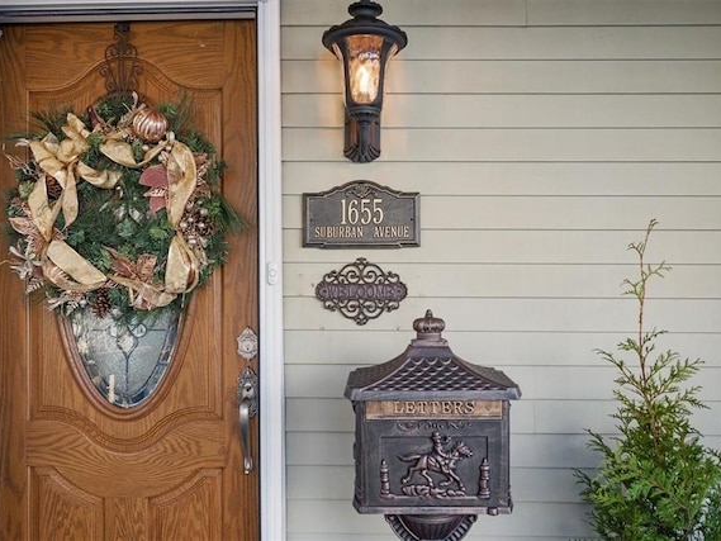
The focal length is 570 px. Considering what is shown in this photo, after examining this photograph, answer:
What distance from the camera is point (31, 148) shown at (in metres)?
1.77

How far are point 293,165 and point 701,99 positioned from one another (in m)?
1.30

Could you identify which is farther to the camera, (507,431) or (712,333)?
(712,333)

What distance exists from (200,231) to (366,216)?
516mm

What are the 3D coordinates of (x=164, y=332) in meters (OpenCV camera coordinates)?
(-0.63, 0.20, 1.83)

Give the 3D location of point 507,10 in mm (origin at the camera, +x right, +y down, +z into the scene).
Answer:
(464, -820, 1789)

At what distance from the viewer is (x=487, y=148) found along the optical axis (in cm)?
178

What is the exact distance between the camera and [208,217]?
175 centimetres

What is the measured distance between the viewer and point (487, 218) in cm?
178

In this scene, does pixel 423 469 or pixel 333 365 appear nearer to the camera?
pixel 423 469

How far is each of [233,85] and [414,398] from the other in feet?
3.79

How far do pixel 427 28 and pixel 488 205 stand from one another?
1.94ft

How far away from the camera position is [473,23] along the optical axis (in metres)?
1.79

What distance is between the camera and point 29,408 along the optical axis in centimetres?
183

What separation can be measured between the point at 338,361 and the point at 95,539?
0.97 m

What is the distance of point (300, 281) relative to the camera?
177 centimetres

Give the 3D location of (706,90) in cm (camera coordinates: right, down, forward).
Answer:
(108, -56, 178)

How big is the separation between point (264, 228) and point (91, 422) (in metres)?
0.84

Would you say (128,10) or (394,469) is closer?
(394,469)

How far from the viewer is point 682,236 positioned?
5.81ft

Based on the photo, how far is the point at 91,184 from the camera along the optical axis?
1.73m
